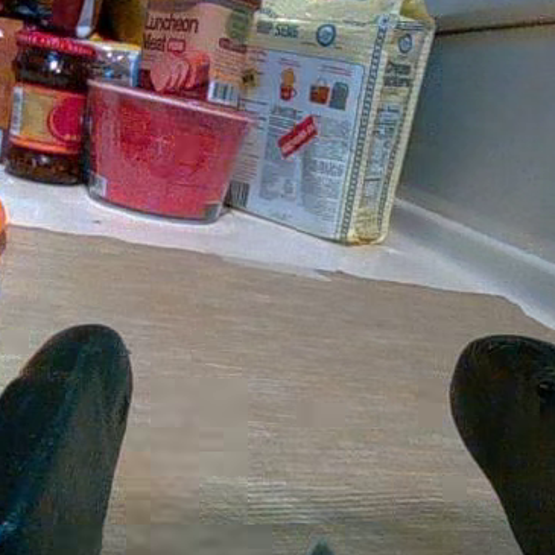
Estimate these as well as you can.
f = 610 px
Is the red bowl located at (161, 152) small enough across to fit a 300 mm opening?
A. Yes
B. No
A. Yes
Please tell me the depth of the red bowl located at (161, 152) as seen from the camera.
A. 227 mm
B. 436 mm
B. 436 mm
